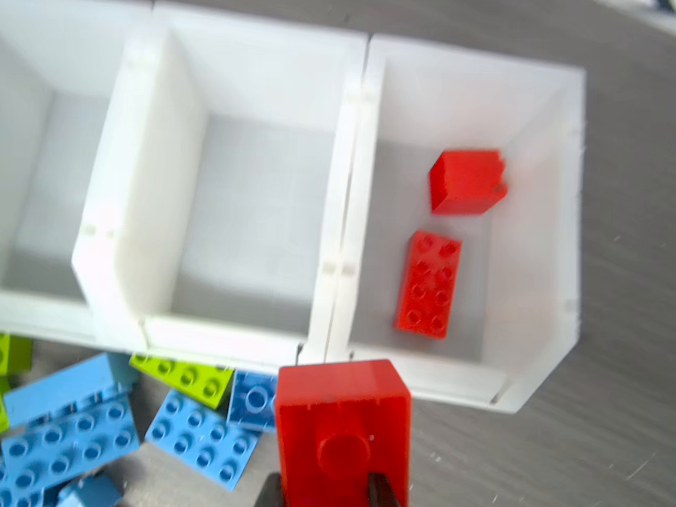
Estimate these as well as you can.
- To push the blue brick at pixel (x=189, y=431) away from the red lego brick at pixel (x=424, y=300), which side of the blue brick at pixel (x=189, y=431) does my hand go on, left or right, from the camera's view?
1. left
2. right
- 2. right
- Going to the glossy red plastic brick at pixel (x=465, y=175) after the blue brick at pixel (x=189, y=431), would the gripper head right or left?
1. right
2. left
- 1. right
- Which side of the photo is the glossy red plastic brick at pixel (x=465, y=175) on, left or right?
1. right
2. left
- 1. right
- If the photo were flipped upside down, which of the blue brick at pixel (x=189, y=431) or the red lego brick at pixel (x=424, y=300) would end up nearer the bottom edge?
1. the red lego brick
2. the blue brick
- 1. the red lego brick
